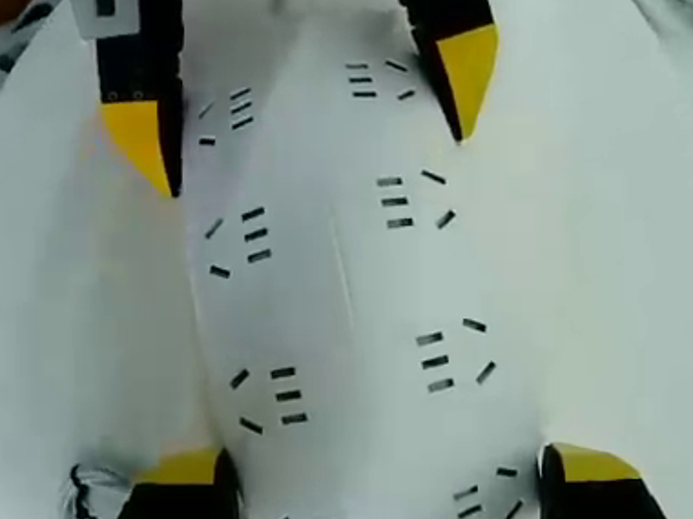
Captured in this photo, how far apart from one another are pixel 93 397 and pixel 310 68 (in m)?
0.156

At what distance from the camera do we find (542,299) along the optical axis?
0.127 meters

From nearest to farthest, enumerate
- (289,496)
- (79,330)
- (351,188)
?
(289,496), (351,188), (79,330)

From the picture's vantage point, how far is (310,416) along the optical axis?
0.097 meters

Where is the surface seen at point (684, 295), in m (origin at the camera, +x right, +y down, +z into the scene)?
(0.148, 0.013, 0.122)

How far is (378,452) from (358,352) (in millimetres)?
28

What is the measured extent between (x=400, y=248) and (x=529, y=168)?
0.073 metres

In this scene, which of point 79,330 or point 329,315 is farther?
point 79,330

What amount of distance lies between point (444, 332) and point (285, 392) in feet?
0.153

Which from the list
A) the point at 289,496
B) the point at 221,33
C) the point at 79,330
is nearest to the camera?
the point at 289,496

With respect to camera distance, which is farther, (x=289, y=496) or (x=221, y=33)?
(x=221, y=33)

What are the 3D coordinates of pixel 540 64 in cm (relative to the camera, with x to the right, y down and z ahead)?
(8.9, -9.5, 15.0)

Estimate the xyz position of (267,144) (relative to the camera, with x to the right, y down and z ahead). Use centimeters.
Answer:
(-2.6, -3.7, 11.9)

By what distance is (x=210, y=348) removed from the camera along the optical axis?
4.25 inches

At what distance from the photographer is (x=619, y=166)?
0.136 metres

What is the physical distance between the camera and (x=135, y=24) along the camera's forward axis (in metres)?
0.085

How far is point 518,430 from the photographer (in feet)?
0.319

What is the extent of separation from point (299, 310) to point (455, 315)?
4.3 cm

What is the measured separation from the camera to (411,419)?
0.095 m

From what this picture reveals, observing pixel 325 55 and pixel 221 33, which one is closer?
pixel 325 55

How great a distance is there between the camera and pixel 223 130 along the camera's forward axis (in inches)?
4.88

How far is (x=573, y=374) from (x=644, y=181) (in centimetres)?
9.6

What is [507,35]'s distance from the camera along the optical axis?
15.5 cm
